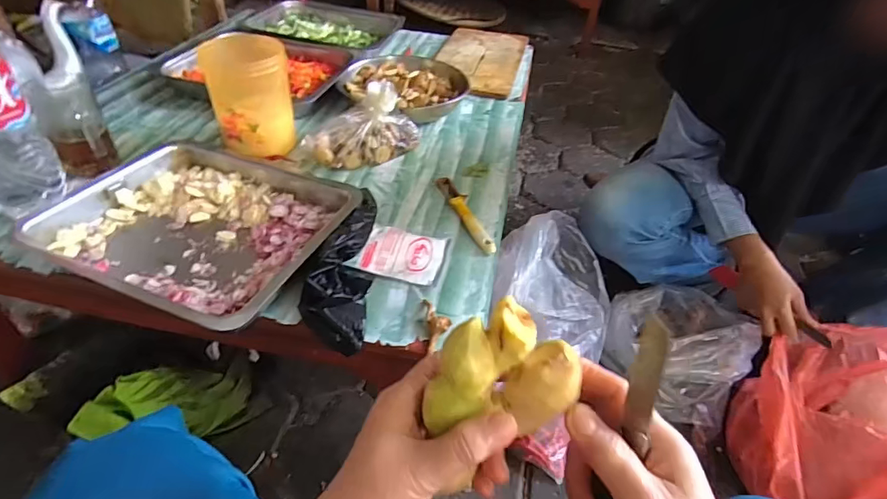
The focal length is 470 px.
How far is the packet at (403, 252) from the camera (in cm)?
60.4
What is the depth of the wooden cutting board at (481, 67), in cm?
111.5
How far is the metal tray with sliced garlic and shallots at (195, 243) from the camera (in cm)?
60.1
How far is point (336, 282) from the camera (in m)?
0.537
